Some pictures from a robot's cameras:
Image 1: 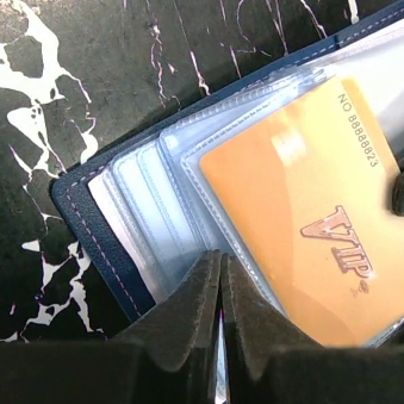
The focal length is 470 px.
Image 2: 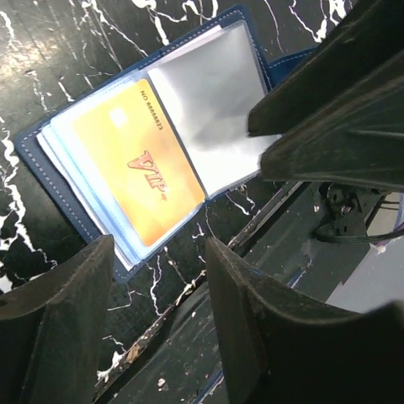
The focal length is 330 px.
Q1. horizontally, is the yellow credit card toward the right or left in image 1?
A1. Right

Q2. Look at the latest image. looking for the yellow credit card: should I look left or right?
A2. Left

